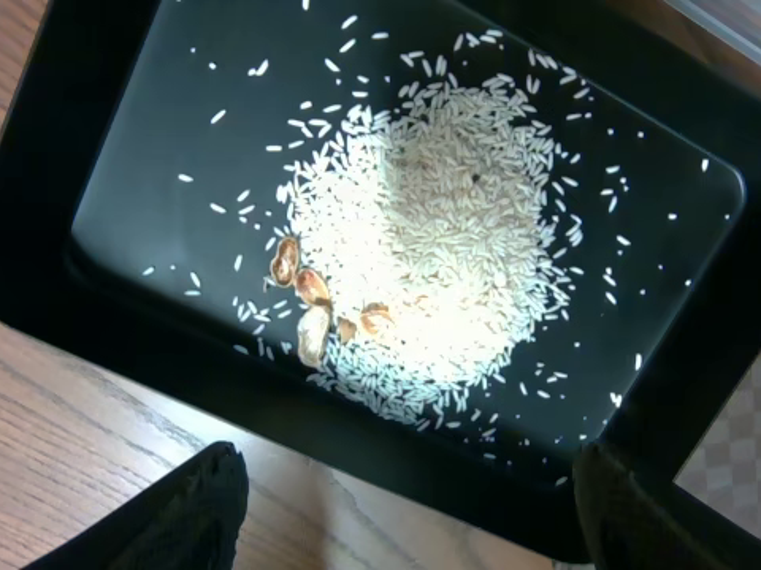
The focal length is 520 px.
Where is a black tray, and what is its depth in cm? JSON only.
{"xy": [59, 254], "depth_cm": 20.6}
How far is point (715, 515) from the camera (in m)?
0.062
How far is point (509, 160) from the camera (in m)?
0.209
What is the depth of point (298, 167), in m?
0.206
